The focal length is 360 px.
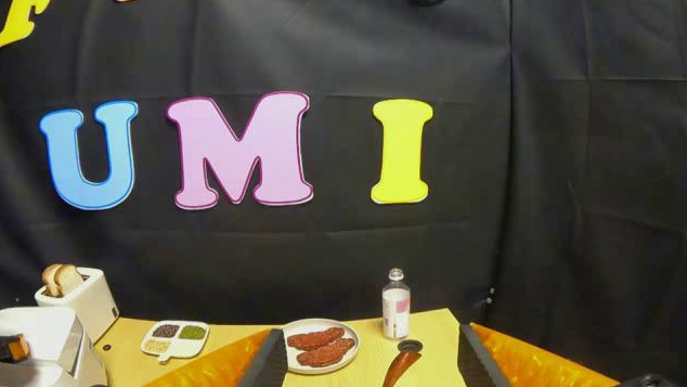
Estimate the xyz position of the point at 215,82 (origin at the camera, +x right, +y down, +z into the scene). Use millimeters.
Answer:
(-322, -304, 773)

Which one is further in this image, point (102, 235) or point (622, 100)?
point (102, 235)

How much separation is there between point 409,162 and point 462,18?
1.721ft

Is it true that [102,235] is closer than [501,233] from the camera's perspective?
Yes

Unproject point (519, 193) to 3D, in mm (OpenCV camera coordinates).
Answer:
(517, 4, 925)

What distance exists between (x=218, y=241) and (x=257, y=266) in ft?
0.41

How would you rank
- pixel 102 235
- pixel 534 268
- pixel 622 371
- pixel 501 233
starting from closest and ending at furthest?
pixel 622 371, pixel 102 235, pixel 534 268, pixel 501 233

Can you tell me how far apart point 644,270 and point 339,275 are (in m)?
0.79

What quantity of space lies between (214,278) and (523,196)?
0.91 metres

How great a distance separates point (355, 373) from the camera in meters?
0.59

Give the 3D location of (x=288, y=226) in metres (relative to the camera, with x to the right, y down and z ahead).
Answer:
(-0.139, 0.094, 0.867)

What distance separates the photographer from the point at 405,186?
90.7 centimetres

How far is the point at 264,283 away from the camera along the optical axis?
88.3 cm

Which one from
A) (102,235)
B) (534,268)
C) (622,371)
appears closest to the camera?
(622,371)

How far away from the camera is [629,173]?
2.026 ft

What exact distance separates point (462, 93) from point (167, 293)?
105.0 centimetres

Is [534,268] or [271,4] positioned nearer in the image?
[271,4]

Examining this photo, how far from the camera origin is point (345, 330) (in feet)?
2.40

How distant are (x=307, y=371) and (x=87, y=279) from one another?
62.4cm

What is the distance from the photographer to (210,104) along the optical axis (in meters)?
0.78

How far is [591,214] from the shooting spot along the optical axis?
2.360 feet

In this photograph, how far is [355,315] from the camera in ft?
3.09

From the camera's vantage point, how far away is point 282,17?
77.2 cm
